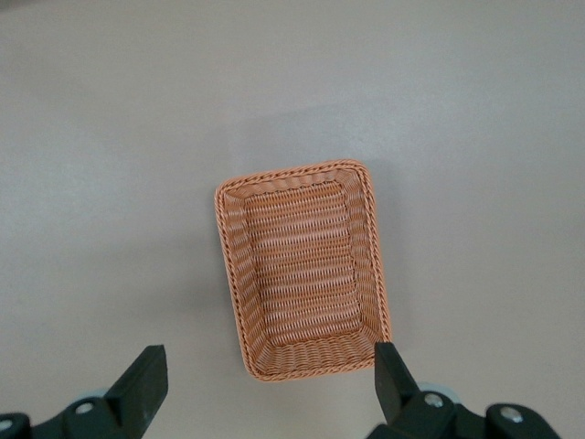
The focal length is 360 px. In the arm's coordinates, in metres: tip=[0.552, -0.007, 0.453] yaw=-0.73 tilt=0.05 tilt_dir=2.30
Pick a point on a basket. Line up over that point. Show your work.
Basket: pixel (297, 226)
Spot straight below the gripper: (299, 227)
Gap right in the image: about -0.003 m
Gap up in the image: about 0.002 m
Image right, in the arm's axes = (cos(yaw), sin(yaw)) = (cos(-0.73), sin(-0.73)) = (0.745, -0.667)
Image up, in the arm's axes = (-sin(yaw), cos(yaw)) = (0.667, 0.745)
Move = gap right * image right + gap up * image up = -0.003 * (0.745, -0.667) + 0.002 * (0.667, 0.745) = (-0.001, 0.003) m
Goal = tip + move = (0.552, -0.007) + (-0.001, 0.003) = (0.551, -0.004) m
Distance to move = sqrt((-0.001)^2 + 0.003^2) = 0.003 m
Already lined up (within 0.02 m)? 0.003 < 0.02, so yes
